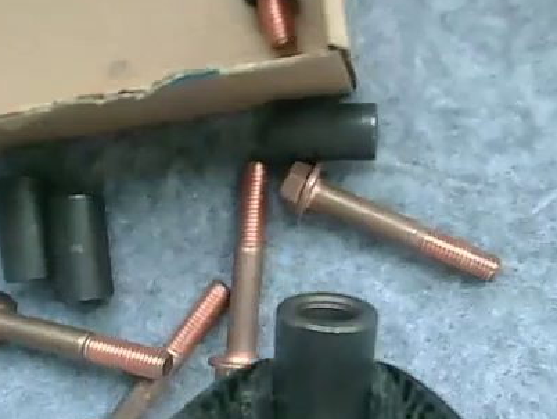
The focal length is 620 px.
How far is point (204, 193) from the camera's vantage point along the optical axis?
22.1 cm

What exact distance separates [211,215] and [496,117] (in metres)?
0.102

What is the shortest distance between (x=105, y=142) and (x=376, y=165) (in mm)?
94

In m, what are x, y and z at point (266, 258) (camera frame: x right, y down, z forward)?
(-0.004, 0.017, 0.216)

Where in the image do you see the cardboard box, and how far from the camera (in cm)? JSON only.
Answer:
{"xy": [130, 97], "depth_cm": 17.5}

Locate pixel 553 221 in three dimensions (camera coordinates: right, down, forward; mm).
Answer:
(90, 3, 196)

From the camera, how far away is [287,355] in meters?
0.104

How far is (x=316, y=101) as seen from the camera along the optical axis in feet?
0.667

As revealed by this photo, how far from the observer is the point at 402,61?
0.680 ft

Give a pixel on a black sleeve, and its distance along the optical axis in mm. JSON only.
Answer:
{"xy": [323, 340], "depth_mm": 100}

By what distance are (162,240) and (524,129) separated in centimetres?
12.8

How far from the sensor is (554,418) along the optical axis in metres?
0.194

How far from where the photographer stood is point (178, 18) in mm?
222

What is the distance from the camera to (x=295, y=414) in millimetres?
104

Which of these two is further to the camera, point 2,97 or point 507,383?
point 2,97

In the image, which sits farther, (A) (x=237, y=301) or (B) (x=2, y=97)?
(B) (x=2, y=97)

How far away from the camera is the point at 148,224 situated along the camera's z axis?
0.738 ft

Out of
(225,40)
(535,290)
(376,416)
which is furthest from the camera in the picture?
(225,40)

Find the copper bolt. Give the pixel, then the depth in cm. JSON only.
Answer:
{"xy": [388, 219], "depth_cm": 19.9}

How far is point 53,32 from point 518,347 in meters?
0.190
